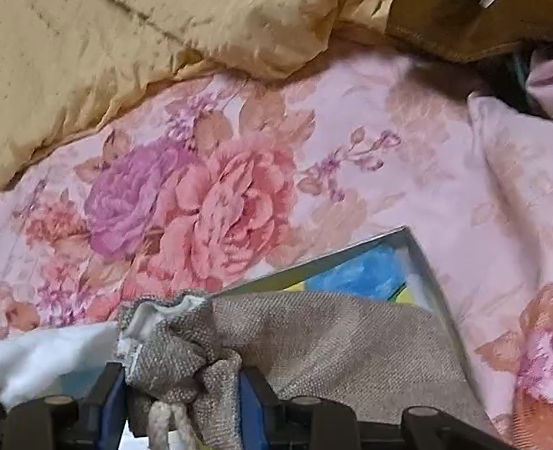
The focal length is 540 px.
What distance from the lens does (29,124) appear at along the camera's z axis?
0.602 meters

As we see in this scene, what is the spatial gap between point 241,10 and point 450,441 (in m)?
0.478

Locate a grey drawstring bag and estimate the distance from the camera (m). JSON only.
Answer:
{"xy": [318, 333], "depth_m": 0.156}

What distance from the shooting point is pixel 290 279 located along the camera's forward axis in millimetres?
370

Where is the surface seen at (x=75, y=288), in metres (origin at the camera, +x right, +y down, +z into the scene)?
(-0.195, 0.062, 0.493)

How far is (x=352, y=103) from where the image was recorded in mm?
501

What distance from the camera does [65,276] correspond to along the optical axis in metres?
0.502

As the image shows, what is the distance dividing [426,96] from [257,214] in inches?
7.58

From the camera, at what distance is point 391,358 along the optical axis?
0.523 feet

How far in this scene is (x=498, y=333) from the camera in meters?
0.263

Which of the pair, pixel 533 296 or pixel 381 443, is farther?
pixel 533 296

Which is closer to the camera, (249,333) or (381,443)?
(381,443)

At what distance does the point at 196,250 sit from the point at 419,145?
0.219m

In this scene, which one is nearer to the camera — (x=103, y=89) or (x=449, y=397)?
(x=449, y=397)

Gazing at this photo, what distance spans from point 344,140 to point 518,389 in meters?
0.301

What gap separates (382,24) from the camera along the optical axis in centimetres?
47.5

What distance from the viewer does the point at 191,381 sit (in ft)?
0.441

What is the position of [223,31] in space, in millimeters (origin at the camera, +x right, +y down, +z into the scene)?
(-48, -195, 513)
